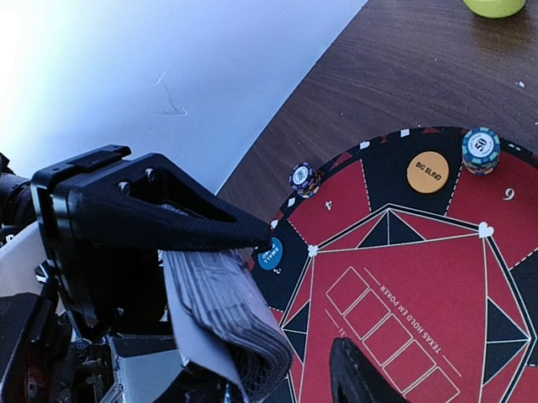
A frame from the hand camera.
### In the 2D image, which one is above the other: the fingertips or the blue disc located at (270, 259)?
the blue disc located at (270, 259)

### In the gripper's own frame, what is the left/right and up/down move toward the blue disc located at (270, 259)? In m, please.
left by 0.006 m / down by 0.151 m

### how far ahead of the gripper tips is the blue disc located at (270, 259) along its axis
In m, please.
roughly 0.272 m

